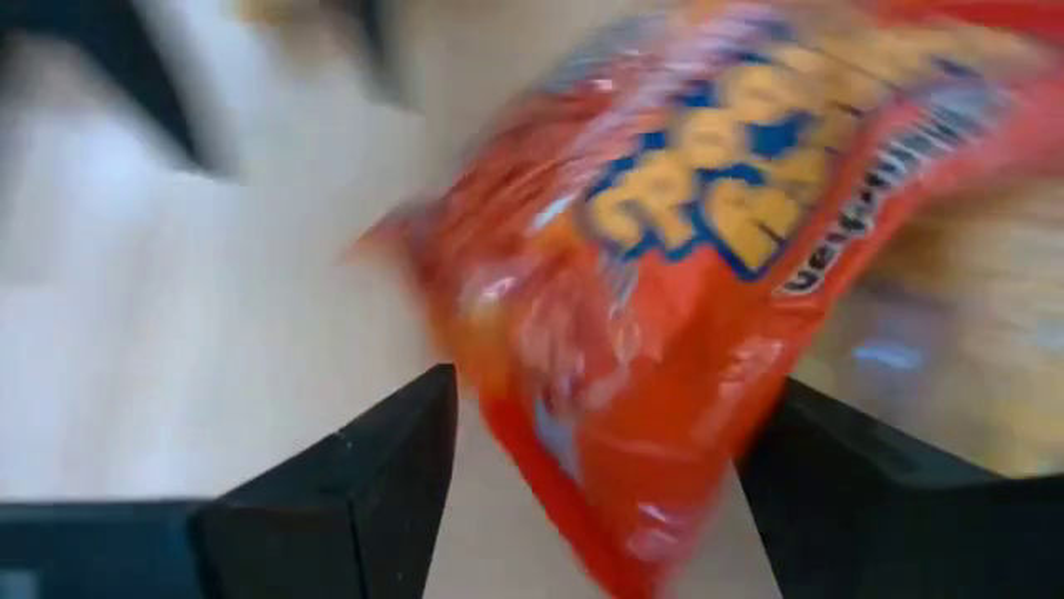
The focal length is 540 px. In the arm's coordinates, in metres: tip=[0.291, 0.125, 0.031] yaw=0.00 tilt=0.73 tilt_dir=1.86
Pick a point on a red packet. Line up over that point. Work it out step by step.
Red packet: at (665, 248)
Spot straight below the gripper: (582, 392)
Error right in the image ≈ 0.018 m
Error up in the image ≈ 0.020 m
Image right, in the arm's axes = (cos(yaw), sin(yaw)) = (cos(0.00), sin(0.00)) = (1.000, 0.000)
Image up, in the arm's axes = (-sin(yaw), cos(yaw)) = (0.000, 1.000)
Move = error right · image right + error up · image up = 0.018 · (1.000, 0.000) + 0.020 · (0.000, 1.000) = (0.018, 0.020) m
Target = tip + move = (0.291, 0.125) + (0.018, 0.020) = (0.309, 0.145) m
Length of the move = √(0.018² + 0.020²) = 0.027 m
Lined up already (within 0.02 m)? 0.027 ≥ 0.02, so no
